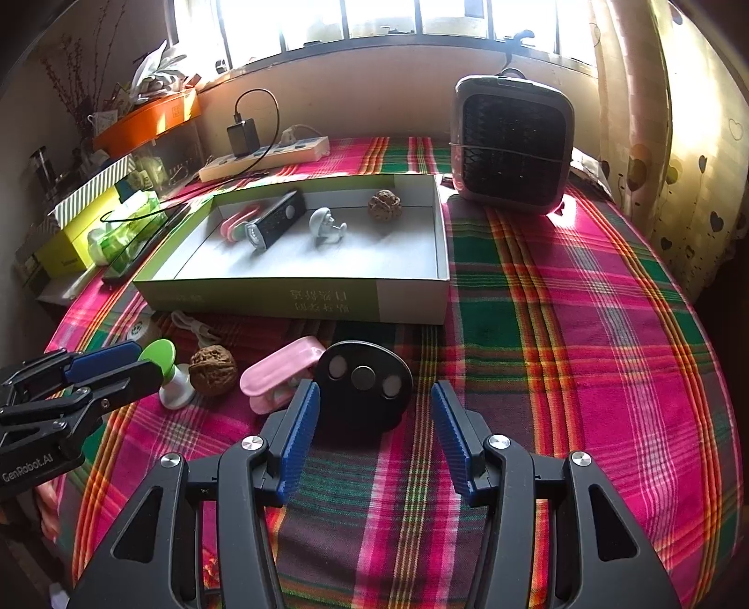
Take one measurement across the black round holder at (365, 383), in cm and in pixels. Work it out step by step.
True span ≈ 4.5 cm
Edge pixels: (359, 341), (368, 435)
Apparent span = √((368 − 359)² + (435 − 341)²) = 94 px
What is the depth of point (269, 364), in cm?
13.4
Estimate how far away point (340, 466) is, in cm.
12.0
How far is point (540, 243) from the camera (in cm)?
21.7
